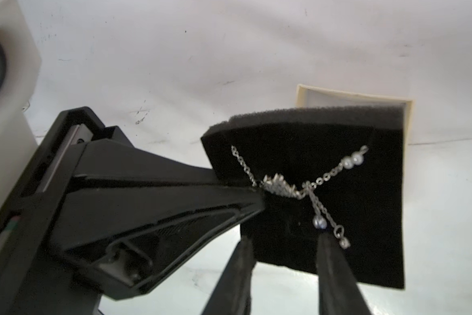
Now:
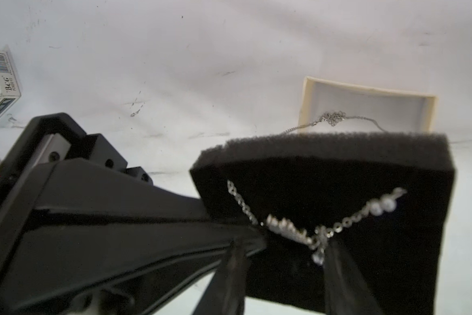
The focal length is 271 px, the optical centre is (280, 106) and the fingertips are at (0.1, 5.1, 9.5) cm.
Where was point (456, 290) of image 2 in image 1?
[439, 280]
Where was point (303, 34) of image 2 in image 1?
[296, 46]
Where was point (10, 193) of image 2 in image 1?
[48, 169]
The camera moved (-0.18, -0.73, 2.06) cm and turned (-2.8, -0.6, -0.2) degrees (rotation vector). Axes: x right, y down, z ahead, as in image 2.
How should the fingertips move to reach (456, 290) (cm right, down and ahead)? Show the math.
Match in image 1: (439, 280)
Lens distortion: small
With the camera's turn undone = (439, 280) rotated by (2.8, 0.6, 0.2) degrees = (438, 263)
Shift in y = 263 - 290 = -27 px
Pixels from centre = 263 - 106 = 157 px
Depth = (focal length × move down - pixels from centre × move ahead) / shift = (271 × (-0.73) - 157 × 2.06) / (-27) = (-197.83 - 323.42) / (-27) = -521.25 / (-27) = 19.3 cm
Right of the camera ≈ 12.5 cm
Down from the camera ≈ 12.2 cm
Offset = (right, down, depth) - fingertips = (12.5, 12.2, 19.3) - (0.1, 5.1, 9.5) = (12.4, 7.1, 9.8) cm
Between the fingers? no
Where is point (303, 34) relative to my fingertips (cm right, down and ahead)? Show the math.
Match in image 1: (296, 46)
Lens distortion: small
With the camera's turn undone = (296, 46) rotated by (2.8, 0.6, 0.2) degrees = (299, 32)
Shift in x = 299 - 303 = -4 px, too small to triangulate
Depth by eye ≈ 23.0 cm
Right of the camera ≈ 1.9 cm
Down from the camera ≈ -5.7 cm
Offset = (right, down, depth) - fingertips = (1.9, -5.7, 23.0) - (0.1, 5.1, 9.5) = (1.8, -10.8, 13.5) cm
Between the fingers? no
